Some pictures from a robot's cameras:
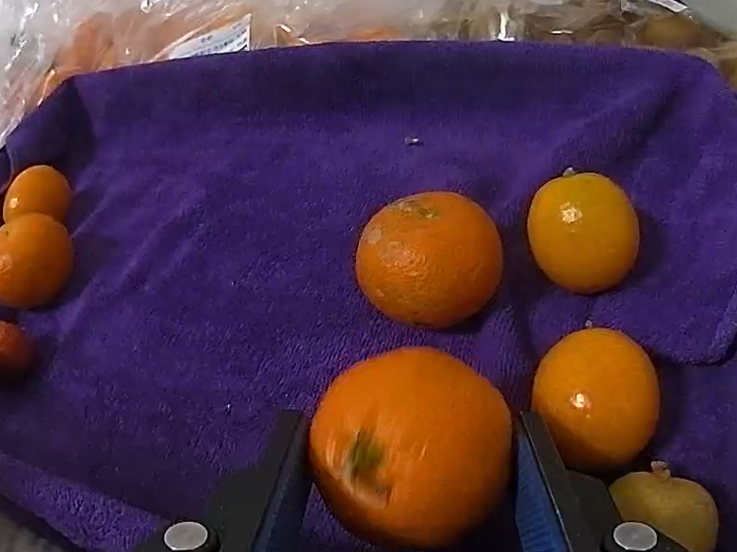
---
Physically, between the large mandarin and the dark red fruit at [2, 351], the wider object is the large mandarin.
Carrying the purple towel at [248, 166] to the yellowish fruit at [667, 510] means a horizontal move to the right in the frame.
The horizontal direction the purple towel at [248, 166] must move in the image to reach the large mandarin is right.
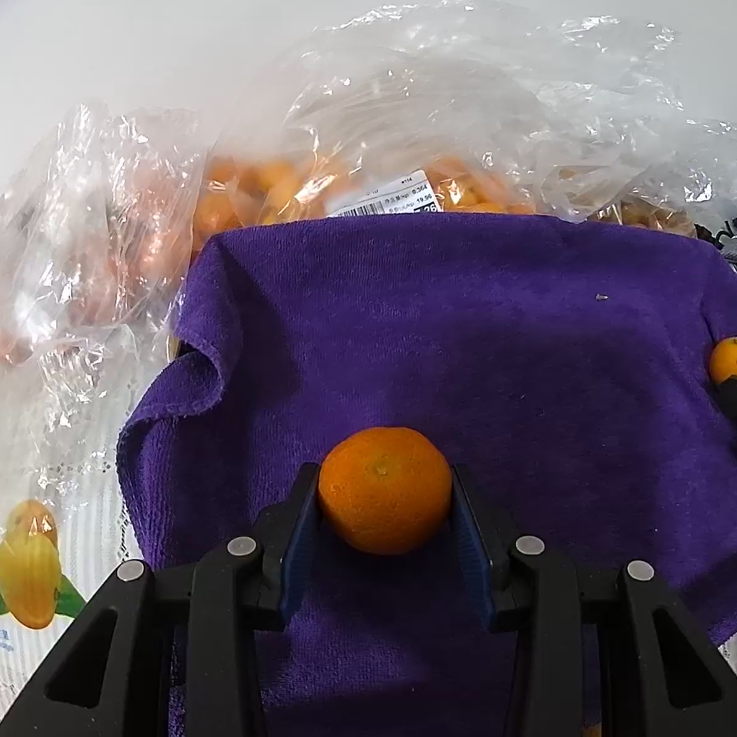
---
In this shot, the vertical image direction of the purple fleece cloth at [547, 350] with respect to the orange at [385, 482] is up.
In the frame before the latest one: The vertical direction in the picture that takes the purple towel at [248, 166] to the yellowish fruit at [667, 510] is down.
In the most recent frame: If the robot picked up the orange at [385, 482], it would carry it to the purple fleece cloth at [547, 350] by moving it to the right in the frame.
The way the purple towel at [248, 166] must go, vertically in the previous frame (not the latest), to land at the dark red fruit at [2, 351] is down.
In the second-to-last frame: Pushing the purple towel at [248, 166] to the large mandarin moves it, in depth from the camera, closer
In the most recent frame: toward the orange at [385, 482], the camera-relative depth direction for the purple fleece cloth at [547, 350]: closer
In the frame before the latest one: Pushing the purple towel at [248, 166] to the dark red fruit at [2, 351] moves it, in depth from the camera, closer
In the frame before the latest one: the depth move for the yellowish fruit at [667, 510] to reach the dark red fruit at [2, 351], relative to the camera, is farther
